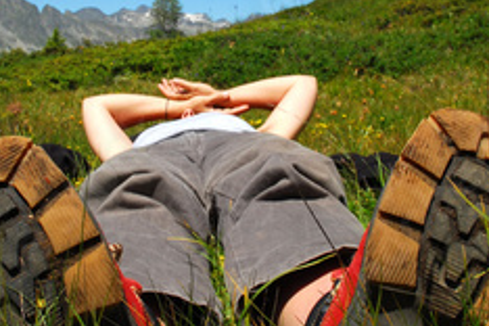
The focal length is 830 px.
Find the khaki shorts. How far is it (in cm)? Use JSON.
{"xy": [222, 205], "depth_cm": 113.6}
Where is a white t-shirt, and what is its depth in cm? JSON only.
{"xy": [193, 126], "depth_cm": 138.8}
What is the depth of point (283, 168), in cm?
109.0
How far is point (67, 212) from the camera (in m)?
0.836
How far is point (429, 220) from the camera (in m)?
0.813
